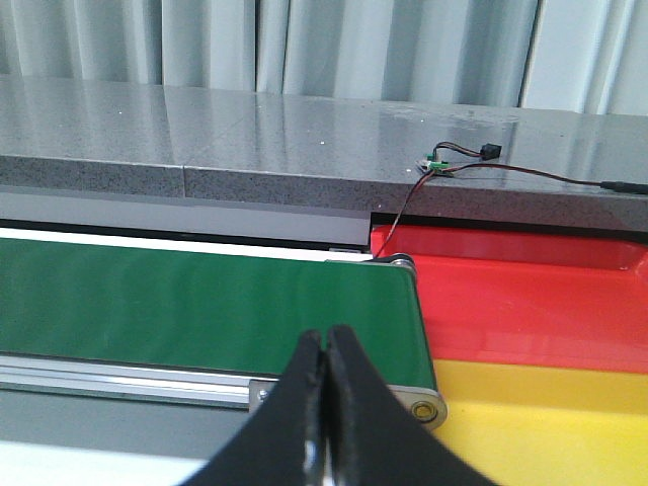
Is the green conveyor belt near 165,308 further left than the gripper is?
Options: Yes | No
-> Yes
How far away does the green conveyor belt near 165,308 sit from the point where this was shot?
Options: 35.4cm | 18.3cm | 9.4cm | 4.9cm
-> 35.4cm
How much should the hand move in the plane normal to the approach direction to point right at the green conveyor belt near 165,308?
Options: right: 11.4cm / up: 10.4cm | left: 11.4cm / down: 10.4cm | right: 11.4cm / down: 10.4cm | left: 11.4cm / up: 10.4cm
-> left: 11.4cm / down: 10.4cm
